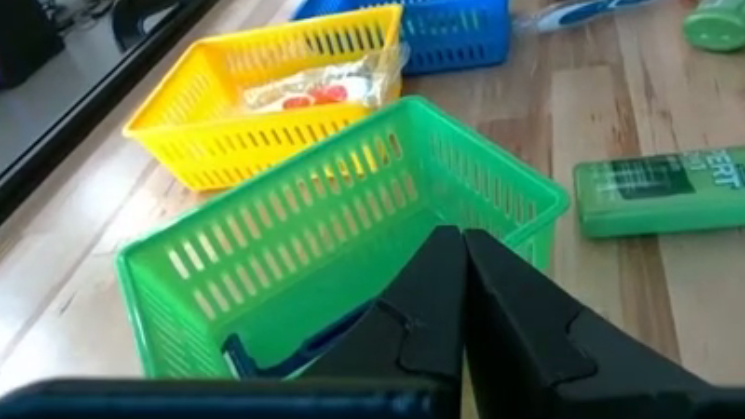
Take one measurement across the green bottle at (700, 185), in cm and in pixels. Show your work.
Actual span ≈ 3.4 cm
Opposite edges: (697, 152), (704, 228)
Span in pixels = sqrt((704 - 697)^2 + (228 - 152)^2) = 76 px
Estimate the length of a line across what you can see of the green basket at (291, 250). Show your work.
Actual span ≈ 16.2 cm
Opposite edges: (127, 305), (525, 166)
Span in pixels = sqrt((525 - 127)^2 + (305 - 166)^2) = 422 px
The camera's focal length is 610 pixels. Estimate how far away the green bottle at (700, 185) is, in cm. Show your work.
Depth = focal length * actual span / span in pixels = 610 * 3.4 / 76 = 27.3 cm
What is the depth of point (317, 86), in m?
0.332
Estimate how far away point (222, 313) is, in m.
0.281
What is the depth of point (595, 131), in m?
0.336
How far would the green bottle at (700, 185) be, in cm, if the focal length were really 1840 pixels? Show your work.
Depth = focal length * actual span / span in pixels = 1840 * 3.4 / 76 = 82.3 cm
